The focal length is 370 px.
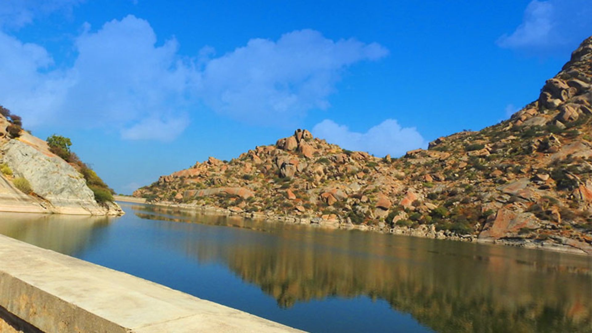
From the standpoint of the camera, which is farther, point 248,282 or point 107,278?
point 248,282

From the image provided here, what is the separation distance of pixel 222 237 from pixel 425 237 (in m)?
41.5

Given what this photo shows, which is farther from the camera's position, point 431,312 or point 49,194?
point 49,194

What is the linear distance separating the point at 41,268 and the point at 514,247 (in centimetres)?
6598

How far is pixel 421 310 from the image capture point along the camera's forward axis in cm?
1984

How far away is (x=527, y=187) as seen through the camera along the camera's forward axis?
224 ft

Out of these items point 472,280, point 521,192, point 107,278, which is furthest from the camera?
point 521,192

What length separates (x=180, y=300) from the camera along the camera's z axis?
25.2 feet

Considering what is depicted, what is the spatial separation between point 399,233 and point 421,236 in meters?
5.11

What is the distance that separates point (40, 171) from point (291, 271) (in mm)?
35894

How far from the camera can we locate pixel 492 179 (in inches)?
3083

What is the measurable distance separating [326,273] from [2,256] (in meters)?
21.0

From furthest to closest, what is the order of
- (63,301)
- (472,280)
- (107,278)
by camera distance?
(472,280)
(107,278)
(63,301)

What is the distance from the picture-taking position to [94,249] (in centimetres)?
2548

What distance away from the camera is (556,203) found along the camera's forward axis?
206ft

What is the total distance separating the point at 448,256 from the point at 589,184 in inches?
1548

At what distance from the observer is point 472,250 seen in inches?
1970

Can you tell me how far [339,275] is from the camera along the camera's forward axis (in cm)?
2652

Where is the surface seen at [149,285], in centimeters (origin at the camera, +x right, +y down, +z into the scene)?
(-350, 285, 886)

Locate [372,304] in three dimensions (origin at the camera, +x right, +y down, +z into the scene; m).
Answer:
(4.13, 7.48, 20.05)

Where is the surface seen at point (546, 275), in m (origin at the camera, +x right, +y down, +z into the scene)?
(22.78, 9.88, 33.72)

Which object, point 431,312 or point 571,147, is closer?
point 431,312

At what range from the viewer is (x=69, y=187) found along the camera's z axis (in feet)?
156
